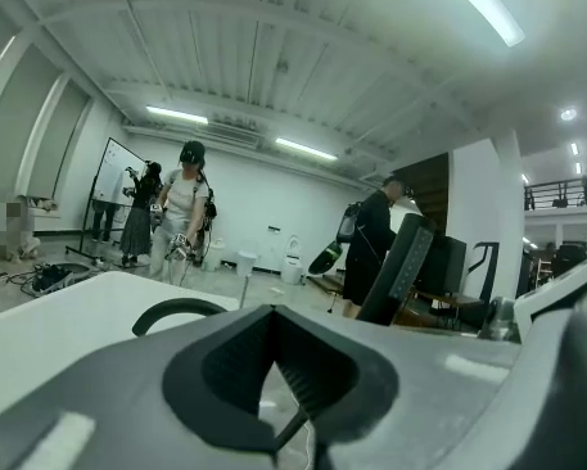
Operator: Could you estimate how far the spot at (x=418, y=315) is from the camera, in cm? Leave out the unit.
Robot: 235.6
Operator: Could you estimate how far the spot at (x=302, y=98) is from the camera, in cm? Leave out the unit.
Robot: 225.5
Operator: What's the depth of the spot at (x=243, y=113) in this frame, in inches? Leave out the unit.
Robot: 98.0
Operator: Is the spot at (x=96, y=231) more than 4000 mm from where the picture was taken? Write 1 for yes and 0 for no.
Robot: 0
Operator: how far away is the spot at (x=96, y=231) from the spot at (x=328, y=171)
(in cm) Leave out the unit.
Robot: 470.4
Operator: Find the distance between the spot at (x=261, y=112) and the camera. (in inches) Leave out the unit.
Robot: 100.2
